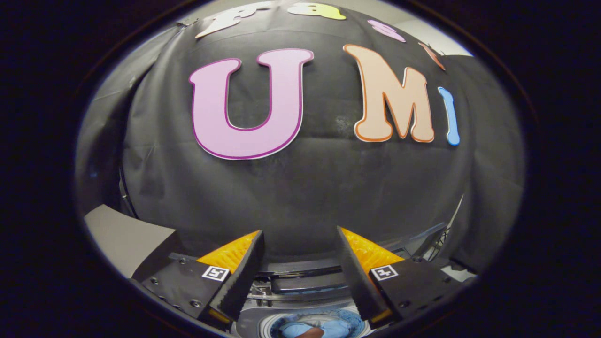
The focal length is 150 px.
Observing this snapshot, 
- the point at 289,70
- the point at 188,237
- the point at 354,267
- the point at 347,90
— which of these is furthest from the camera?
the point at 188,237

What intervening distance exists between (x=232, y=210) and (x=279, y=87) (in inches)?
13.24

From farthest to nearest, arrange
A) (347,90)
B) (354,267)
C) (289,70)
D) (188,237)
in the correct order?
(188,237)
(347,90)
(289,70)
(354,267)

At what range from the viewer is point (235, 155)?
0.995 ft

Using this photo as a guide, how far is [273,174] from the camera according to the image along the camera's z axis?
32.8 cm

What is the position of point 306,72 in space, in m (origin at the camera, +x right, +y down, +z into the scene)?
(0.006, -0.266, 0.270)

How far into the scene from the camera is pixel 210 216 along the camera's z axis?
336 millimetres

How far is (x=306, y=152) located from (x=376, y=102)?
0.733 feet

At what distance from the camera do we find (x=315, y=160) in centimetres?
33.0

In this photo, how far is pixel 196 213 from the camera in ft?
1.084

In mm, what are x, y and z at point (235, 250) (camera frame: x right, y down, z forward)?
(-52, 66, 96)

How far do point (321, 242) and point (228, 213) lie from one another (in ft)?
0.871

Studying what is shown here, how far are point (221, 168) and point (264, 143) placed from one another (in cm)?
12.0

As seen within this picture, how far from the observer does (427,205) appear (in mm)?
421

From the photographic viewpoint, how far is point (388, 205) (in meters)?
0.389

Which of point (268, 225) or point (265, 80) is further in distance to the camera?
point (268, 225)

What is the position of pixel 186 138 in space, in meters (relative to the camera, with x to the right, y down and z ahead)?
(-0.282, -0.103, 0.281)

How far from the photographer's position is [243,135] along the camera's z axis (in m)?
0.295

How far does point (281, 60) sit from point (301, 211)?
40.6cm

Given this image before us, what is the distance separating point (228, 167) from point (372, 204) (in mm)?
376

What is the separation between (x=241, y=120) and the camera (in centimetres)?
28.6

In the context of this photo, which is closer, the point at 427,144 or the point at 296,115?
the point at 296,115

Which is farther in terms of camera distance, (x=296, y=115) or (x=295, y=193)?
(x=295, y=193)
